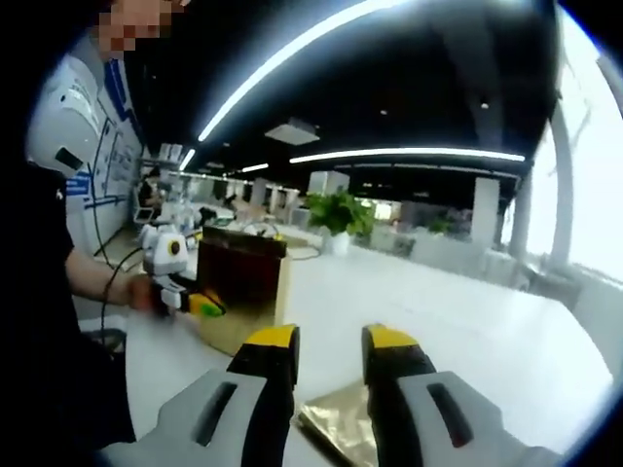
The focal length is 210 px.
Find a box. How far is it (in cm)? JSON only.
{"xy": [240, 267], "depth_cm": 20.9}
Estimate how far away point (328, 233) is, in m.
1.03
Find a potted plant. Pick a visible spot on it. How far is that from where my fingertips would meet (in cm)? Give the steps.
Where the fingertips would meet: pixel (344, 318), depth: about 12.8 cm
Potted plant: pixel (336, 211), depth: about 95.5 cm
Ahead = object depth - fingertip depth = 95.5 - 12.8 = 82.7 cm
Right of the fingertips: about 3.1 cm
Down from the fingertips: about -15.9 cm
Total distance = sqrt(ahead^2 + right^2 + down^2) = sqrt(82.7^2 + 3.1^2 + (-15.9)^2) = 84.3 cm
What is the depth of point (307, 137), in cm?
404.4
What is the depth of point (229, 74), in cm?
208.8
